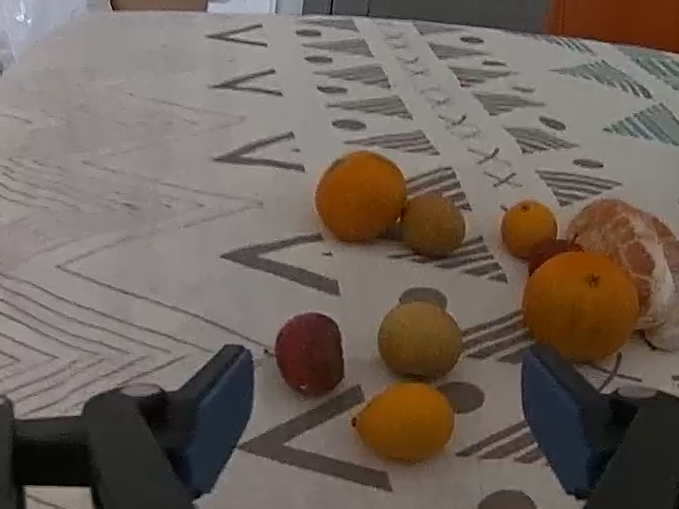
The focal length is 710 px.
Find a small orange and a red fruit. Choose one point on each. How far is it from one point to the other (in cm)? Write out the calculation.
Small orange: pixel (404, 420), depth ≈ 20.0 cm
Red fruit: pixel (309, 353), depth ≈ 21.5 cm
Difference in the image plane ≈ 3.4 cm
Depth difference = 21.5 - 20.0 = 1.5 cm
Straight-line distance = √(difference in the image plane² + depth difference²) = √(3.4² + 1.5²) = 3.7 cm
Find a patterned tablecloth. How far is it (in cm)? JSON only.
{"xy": [95, 204], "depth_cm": 28.6}
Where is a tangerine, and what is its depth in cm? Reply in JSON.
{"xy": [527, 227], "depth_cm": 29.7}
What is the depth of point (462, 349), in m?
0.252
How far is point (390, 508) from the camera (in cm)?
18.9
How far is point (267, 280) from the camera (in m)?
0.261
